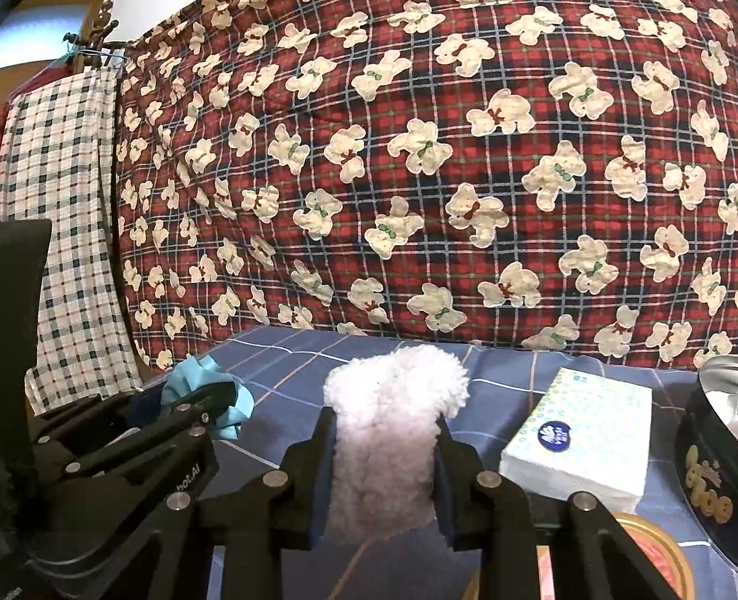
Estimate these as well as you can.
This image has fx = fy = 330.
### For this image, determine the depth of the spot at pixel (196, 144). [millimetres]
493

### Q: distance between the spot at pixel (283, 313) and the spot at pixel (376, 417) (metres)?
0.478

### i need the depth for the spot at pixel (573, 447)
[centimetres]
14.9

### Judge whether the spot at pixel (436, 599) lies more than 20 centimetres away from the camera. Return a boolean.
false

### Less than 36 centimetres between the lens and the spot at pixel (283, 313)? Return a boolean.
false

